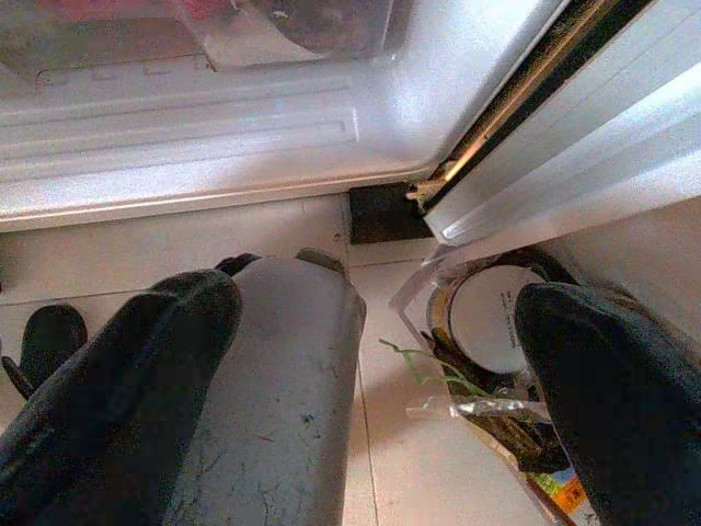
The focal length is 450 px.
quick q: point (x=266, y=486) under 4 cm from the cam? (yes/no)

no

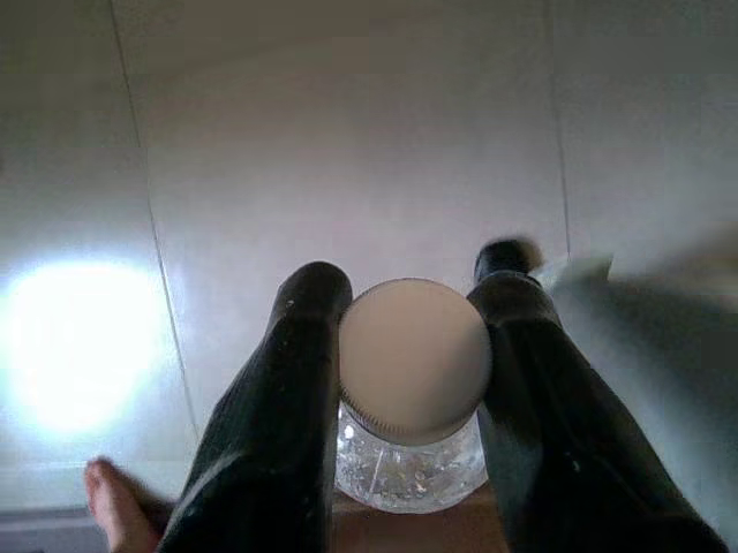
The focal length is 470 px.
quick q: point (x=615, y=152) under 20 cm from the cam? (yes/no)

no

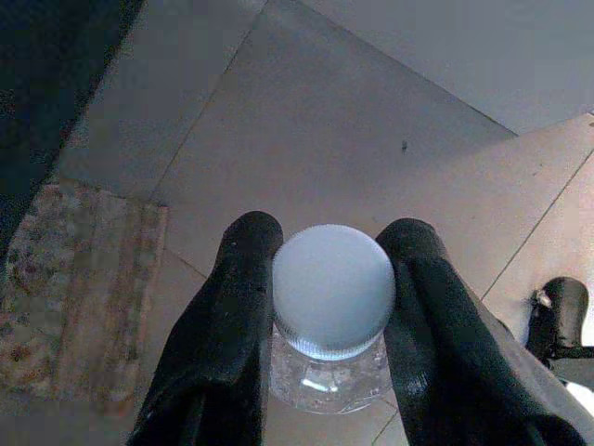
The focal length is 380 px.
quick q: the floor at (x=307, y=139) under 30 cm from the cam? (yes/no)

no

